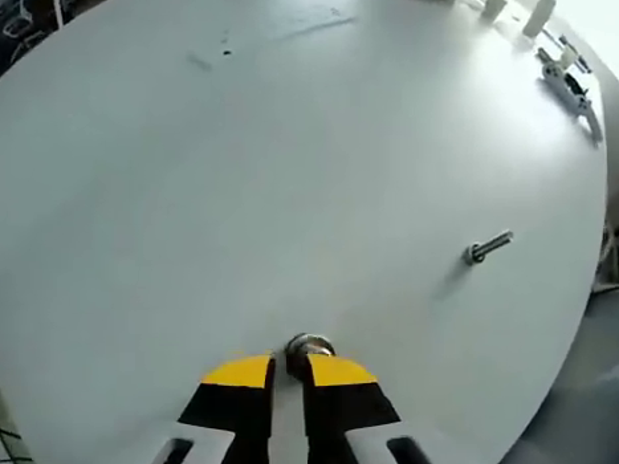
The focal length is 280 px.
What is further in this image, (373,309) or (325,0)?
(325,0)

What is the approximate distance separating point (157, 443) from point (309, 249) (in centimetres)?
18.9

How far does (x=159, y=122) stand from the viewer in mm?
259

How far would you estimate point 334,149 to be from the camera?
26.5 centimetres

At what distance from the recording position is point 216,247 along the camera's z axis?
0.220 m

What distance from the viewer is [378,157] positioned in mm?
267

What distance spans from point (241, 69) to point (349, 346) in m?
0.323

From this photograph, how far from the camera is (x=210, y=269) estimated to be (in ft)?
0.700

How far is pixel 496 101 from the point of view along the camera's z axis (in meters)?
0.341

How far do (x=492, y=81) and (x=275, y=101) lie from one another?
0.393 m

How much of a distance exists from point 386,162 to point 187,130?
205 millimetres

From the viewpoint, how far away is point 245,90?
28.3 cm

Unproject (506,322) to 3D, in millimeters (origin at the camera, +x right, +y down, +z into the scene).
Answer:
(203, 90, 223)

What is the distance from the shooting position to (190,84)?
0.283m

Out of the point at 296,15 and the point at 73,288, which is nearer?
the point at 73,288

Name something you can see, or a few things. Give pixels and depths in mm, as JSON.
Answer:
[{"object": "slim pin", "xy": [489, 248], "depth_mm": 206}]

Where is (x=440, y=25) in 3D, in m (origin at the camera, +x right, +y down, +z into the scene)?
(0.285, -0.422, 0.418)

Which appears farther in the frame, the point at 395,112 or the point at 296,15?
the point at 296,15
